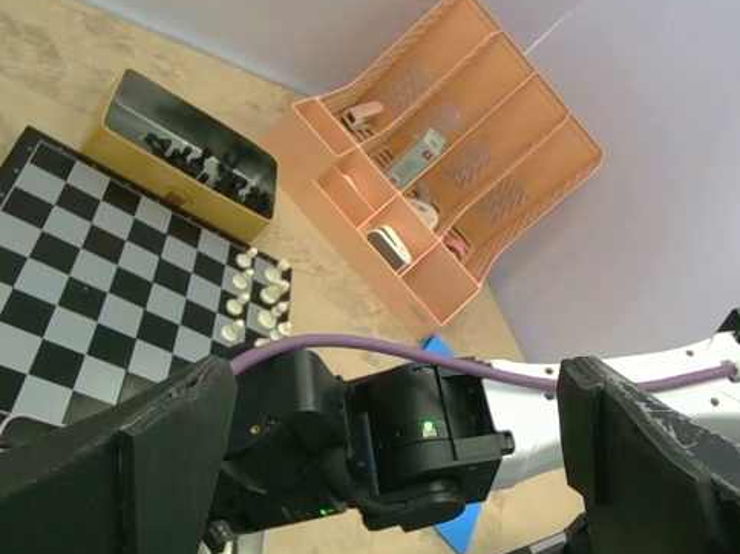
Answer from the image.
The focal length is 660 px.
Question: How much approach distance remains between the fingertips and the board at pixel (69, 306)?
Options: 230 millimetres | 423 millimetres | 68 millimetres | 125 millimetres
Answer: 230 millimetres

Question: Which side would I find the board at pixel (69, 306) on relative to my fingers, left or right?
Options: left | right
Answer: left

